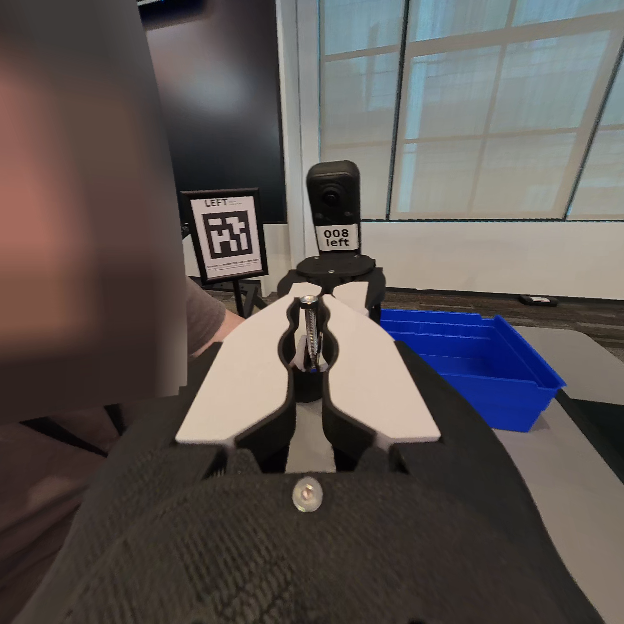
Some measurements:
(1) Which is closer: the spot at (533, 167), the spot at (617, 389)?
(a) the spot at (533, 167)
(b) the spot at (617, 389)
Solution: (b)
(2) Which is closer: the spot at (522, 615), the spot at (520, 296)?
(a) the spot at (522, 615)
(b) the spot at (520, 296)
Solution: (a)
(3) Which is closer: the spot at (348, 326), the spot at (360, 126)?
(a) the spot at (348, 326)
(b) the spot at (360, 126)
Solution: (a)
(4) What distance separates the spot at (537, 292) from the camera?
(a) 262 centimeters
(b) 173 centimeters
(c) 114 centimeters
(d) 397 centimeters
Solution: (a)
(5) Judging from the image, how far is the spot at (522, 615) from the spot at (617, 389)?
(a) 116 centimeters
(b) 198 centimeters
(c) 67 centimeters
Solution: (c)
